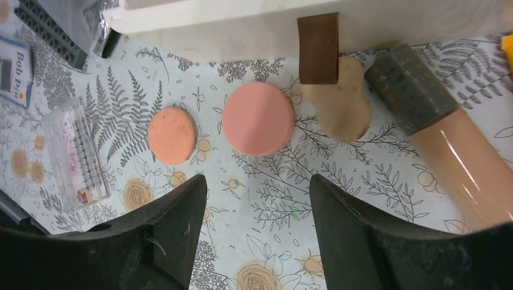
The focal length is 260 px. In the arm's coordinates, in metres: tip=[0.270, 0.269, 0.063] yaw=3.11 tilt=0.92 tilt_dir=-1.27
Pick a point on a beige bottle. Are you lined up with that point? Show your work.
Beige bottle: at (472, 172)
Going straight down, the gripper lands at: (287, 170)
Error right in the image ≈ 0.108 m
Error up in the image ≈ 0.004 m
Image right, in the arm's axes = (cos(yaw), sin(yaw)) = (cos(3.11), sin(3.11)) = (-1.000, 0.032)
Image up, in the arm's axes = (-sin(yaw), cos(yaw)) = (-0.032, -1.000)
Move = error right × image right + error up × image up = 0.108 × (-1.000, 0.032) + 0.004 × (-0.032, -1.000) = (-0.108, -0.001) m
Target = tip + move = (0.270, 0.269) + (-0.108, -0.001) = (0.162, 0.268) m
Length of the move = √((-0.108)² + (-0.001)²) = 0.108 m
Lined up (within 0.02 m)? 0.108 ≥ 0.02, so no
